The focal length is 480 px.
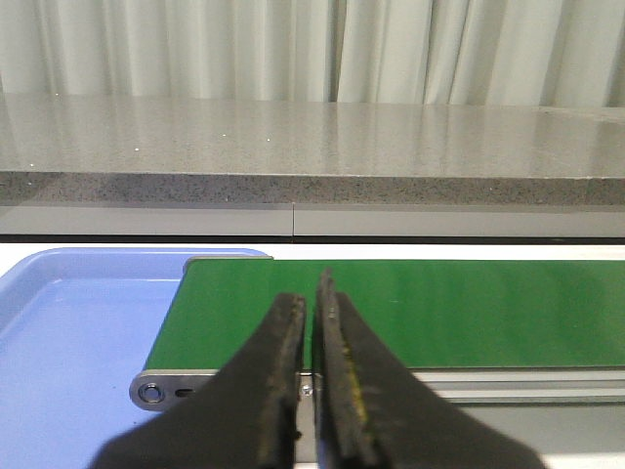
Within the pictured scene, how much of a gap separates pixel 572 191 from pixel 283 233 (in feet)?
1.234

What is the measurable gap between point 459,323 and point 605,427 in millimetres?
115

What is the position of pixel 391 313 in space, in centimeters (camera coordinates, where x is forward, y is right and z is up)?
(36.0, 5.8, -7.5)

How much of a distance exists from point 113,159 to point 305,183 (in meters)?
0.257

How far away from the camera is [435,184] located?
607 mm

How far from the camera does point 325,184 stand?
601mm

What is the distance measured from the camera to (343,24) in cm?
114.4

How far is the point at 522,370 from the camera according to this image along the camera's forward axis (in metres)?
0.305

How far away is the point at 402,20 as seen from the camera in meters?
1.123

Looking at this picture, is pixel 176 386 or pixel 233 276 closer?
pixel 176 386

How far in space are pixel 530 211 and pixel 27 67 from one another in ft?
3.719

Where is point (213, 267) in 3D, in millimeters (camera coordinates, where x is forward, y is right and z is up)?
(419, -88, -48)

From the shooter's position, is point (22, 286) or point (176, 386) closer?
point (176, 386)

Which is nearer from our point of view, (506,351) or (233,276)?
(506,351)

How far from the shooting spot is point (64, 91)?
116.2 centimetres

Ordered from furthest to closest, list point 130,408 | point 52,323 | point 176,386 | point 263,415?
1. point 52,323
2. point 130,408
3. point 176,386
4. point 263,415

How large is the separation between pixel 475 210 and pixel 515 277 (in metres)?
0.222

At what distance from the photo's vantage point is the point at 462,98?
47.49 inches

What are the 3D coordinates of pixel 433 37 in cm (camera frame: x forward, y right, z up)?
(115.8, 28.8, 42.1)

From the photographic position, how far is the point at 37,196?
1.941 feet

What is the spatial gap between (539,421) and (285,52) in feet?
3.372

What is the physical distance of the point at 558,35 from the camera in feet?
3.804

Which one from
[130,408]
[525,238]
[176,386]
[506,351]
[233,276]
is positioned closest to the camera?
[176,386]
